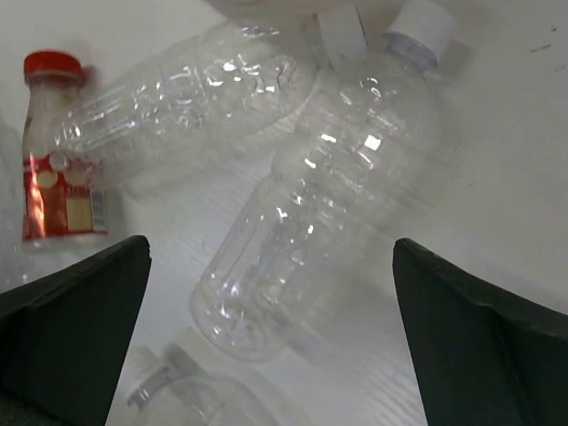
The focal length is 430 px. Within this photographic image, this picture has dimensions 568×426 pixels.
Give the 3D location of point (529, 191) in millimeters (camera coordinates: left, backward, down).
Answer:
(-133, -227, -12)

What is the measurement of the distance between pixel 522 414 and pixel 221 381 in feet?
0.840

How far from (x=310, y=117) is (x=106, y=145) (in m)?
0.161

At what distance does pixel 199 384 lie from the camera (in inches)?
11.95

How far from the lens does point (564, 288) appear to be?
0.223 meters

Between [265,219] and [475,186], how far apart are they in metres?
0.130

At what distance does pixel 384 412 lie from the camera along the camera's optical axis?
10.16 inches

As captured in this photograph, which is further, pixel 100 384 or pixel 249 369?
pixel 249 369

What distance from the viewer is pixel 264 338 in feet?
0.934

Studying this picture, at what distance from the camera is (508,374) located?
7.3cm

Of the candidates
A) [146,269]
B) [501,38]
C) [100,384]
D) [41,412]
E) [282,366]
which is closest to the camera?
[41,412]

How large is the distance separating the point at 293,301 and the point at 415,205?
98mm

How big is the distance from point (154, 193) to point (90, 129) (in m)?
0.068

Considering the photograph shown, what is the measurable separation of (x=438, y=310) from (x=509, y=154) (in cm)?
16.1

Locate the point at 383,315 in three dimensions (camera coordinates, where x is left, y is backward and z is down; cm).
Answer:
(-6.0, -25.6, 6.1)

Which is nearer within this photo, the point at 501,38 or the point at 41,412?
the point at 41,412

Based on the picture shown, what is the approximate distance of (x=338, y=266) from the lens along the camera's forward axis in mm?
265

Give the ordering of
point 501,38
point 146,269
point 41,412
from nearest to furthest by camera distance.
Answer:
point 41,412, point 146,269, point 501,38

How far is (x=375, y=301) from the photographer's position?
0.258 meters

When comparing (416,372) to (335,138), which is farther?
(335,138)

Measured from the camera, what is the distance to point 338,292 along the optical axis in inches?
10.46

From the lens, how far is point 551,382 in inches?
2.38

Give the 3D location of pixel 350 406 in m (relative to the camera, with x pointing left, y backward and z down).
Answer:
(-0.041, -0.265, 0.119)
